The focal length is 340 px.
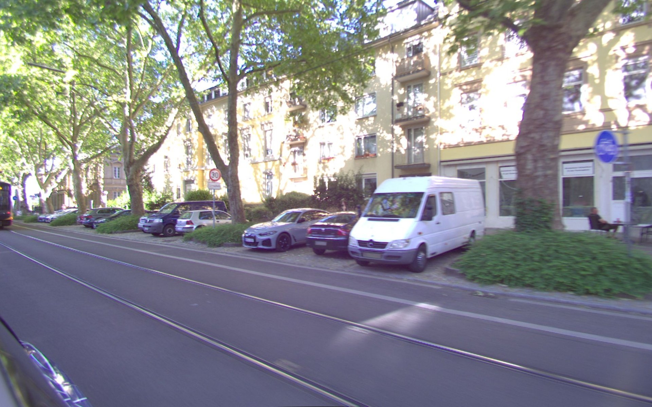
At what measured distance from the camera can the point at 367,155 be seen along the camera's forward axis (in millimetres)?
23934

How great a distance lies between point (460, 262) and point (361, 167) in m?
16.2

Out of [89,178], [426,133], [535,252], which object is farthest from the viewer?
[89,178]

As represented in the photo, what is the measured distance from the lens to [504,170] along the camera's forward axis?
18414mm

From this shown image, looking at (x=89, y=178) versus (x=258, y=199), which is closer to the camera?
(x=258, y=199)

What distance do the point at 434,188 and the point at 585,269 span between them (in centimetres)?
374

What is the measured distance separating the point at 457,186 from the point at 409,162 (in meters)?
11.9

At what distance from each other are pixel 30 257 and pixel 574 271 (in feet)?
48.1

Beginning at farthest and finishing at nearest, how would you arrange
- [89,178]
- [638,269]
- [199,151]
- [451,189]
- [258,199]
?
1. [89,178]
2. [199,151]
3. [258,199]
4. [451,189]
5. [638,269]

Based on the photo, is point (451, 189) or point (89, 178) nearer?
point (451, 189)

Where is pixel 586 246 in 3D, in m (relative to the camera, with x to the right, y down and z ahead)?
(5.32, 0.86, 6.79)

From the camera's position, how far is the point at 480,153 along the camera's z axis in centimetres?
1916

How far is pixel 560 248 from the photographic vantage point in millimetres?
6866

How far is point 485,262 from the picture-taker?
7307 mm

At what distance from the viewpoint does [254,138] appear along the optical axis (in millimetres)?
32129

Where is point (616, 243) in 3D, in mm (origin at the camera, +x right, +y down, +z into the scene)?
(5762, 776, 6599)

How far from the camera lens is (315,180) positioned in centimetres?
2229

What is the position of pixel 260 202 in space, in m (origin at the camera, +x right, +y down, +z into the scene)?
(-5.56, 0.00, 31.39)

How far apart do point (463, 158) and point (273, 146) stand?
16.7m

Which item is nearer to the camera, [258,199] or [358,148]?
[358,148]

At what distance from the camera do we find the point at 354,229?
9.11 meters

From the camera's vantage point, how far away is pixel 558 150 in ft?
25.3

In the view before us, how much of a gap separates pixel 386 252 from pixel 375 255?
0.31 metres
